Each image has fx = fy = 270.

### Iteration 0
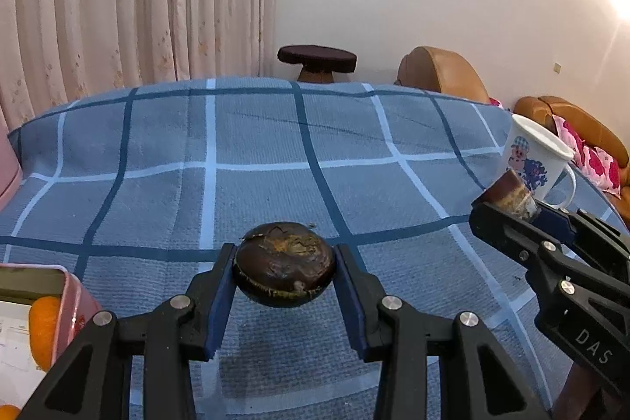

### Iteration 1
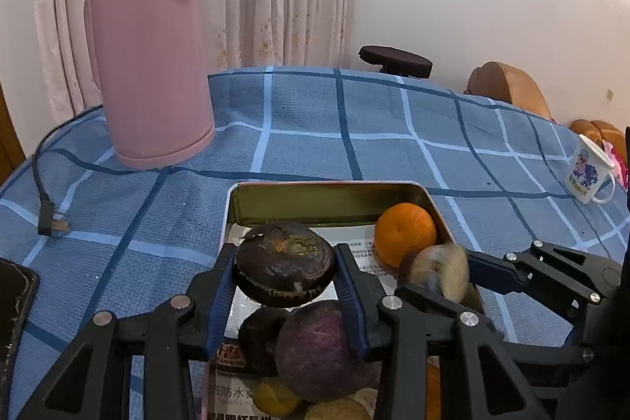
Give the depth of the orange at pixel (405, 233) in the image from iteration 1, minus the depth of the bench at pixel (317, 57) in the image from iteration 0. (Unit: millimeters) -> -1636 mm
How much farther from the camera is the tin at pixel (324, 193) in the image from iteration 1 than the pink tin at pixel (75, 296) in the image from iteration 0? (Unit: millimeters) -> 100 mm
